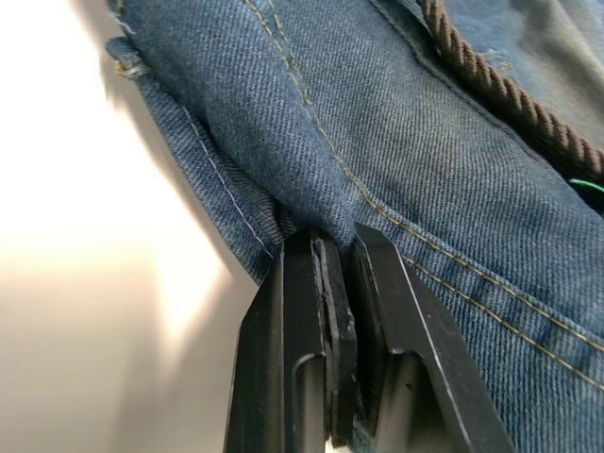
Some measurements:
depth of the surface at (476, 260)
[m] 0.093 meters
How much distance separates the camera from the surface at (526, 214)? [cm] 9.6 centimeters
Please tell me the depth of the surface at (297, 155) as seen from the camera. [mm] 79 millimeters
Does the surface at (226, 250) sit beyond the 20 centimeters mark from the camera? nope
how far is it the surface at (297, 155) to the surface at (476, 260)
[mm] 53 millimeters
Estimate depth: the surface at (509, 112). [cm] 11.5 centimeters
